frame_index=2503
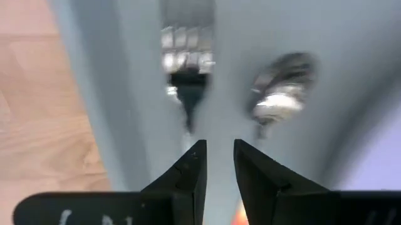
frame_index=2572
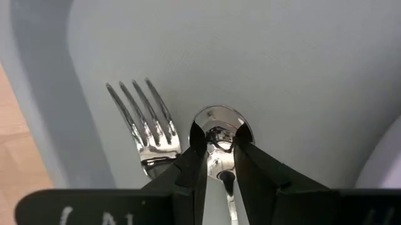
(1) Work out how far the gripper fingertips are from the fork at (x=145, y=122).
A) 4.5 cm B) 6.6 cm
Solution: A)
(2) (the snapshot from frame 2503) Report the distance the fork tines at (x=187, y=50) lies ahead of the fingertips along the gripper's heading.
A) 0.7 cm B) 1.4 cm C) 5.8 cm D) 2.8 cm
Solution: D)
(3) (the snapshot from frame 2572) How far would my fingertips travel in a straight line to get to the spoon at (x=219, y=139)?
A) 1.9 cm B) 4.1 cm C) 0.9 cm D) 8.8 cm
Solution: C)
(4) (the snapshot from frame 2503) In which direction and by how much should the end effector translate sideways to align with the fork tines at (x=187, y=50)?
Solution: 1.9 cm left.
